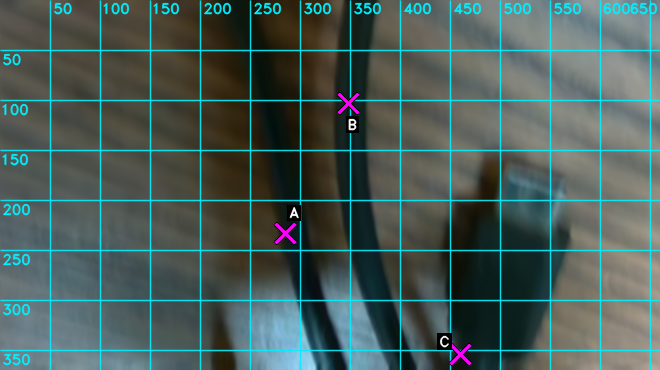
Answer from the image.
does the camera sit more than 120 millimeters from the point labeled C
no
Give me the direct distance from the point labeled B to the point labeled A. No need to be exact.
about 20 millimeters
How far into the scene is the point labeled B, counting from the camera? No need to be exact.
about 75 millimeters
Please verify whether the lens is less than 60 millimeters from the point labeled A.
no
